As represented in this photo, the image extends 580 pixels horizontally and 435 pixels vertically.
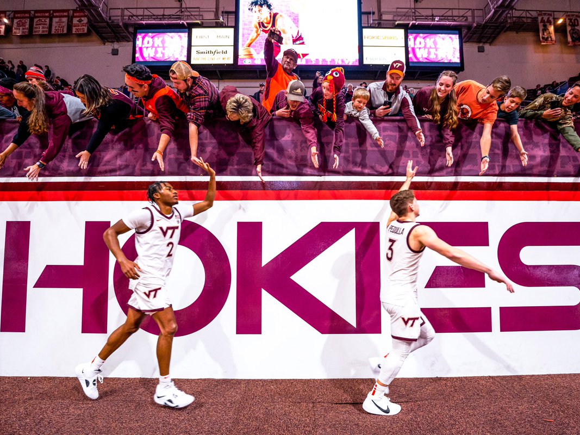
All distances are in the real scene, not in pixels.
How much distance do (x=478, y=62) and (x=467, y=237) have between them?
11.5m

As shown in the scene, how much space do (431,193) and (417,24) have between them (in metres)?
8.28

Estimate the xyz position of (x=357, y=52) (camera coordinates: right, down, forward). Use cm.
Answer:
(186, -452, 910)

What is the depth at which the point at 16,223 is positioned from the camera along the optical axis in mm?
3658

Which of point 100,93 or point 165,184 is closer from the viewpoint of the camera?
point 165,184

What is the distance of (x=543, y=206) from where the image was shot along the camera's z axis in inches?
145

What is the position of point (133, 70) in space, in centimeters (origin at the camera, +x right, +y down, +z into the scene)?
(-158, -148, 339)

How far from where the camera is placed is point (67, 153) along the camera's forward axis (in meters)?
3.72

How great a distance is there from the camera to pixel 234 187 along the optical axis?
143 inches

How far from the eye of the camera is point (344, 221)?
142 inches

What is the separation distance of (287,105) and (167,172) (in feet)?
5.01

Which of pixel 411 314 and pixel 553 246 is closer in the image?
pixel 411 314

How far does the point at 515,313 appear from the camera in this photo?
3.54 meters

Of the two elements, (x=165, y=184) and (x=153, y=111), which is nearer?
(x=165, y=184)

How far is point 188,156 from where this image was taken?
368 centimetres

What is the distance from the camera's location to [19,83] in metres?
3.35

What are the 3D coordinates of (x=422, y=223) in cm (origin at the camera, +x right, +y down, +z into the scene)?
(144, 6, 362)

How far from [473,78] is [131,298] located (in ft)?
44.6

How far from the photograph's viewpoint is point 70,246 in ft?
11.9

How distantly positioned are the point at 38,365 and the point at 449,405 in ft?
13.2

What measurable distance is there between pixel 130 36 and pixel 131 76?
36.0 feet
